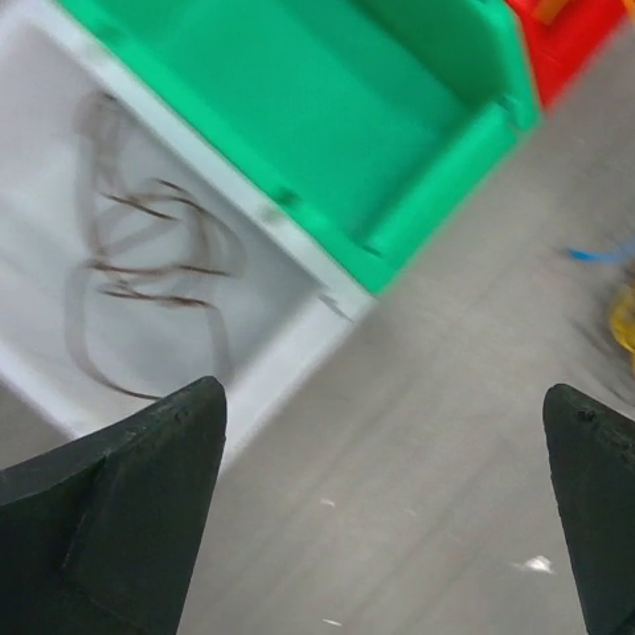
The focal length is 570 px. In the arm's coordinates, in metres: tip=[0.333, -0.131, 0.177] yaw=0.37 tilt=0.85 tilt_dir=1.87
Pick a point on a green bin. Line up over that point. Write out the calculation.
Green bin: at (361, 99)
Going straight down, the gripper lands at: (365, 346)
Offset right in the image ~ -0.002 m
Offset up in the image ~ 0.128 m
Image right, in the arm's axes = (cos(yaw), sin(yaw)) = (cos(0.37), sin(0.37)) = (0.932, 0.362)
Image up, in the arm's axes = (-sin(yaw), cos(yaw)) = (-0.362, 0.932)
Move = offset right * image right + offset up * image up = -0.002 * (0.932, 0.362) + 0.128 * (-0.362, 0.932) = (-0.048, 0.119) m
Goal = tip + move = (0.333, -0.131) + (-0.048, 0.119) = (0.285, -0.012) m
Distance to move = sqrt((-0.048)**2 + 0.119**2) = 0.128 m
Lined up before moving (within 0.02 m)? 0.128 >= 0.02, so no
